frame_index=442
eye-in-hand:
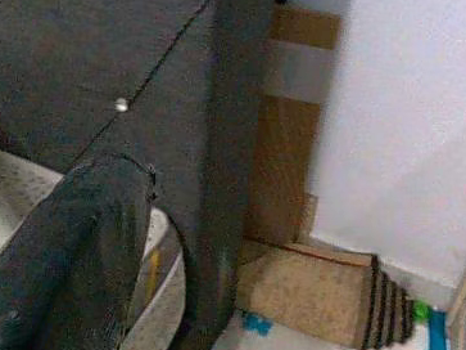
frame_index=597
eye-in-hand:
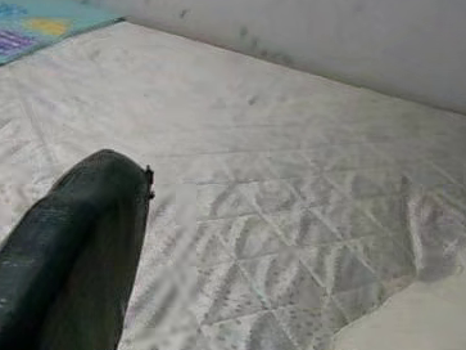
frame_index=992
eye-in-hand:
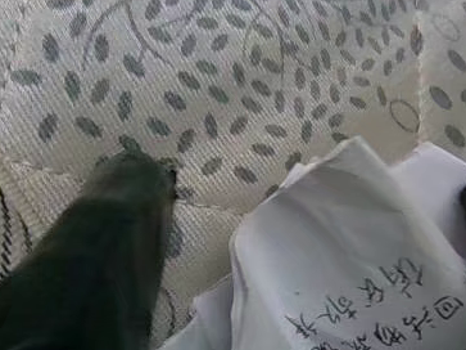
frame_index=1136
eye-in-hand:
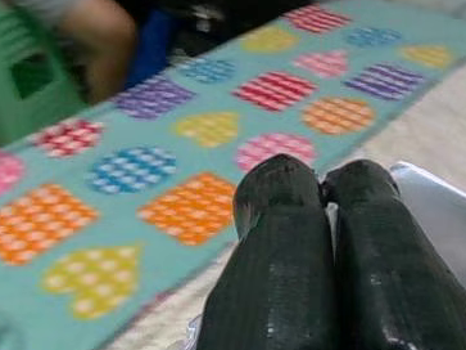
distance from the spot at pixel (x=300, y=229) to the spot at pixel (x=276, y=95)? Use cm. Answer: 95.1
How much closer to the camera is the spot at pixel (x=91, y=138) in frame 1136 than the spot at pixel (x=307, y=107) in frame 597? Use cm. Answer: 28.9
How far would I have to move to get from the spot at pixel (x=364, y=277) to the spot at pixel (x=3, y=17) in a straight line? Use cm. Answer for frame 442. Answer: 81.5
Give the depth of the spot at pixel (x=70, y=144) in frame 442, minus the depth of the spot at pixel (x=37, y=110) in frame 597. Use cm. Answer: -20.6
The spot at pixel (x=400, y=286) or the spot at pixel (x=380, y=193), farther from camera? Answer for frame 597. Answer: spot at pixel (x=380, y=193)
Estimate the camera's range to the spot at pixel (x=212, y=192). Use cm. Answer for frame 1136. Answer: 78.9
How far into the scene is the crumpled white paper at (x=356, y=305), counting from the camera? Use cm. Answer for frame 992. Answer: 8.9
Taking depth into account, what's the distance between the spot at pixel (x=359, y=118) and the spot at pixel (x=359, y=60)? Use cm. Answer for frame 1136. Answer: 23.1
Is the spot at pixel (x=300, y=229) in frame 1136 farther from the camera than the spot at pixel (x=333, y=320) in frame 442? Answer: nope
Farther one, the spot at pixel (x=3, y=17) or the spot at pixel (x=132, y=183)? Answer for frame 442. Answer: spot at pixel (x=3, y=17)
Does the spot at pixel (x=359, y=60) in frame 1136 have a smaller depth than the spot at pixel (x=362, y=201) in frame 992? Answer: nope
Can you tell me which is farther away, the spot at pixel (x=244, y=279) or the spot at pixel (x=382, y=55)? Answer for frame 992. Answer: spot at pixel (x=382, y=55)
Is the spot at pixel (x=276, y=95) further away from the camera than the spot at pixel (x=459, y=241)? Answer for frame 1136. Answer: yep
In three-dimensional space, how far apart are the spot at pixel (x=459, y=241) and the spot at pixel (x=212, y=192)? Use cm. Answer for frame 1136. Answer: 67.7
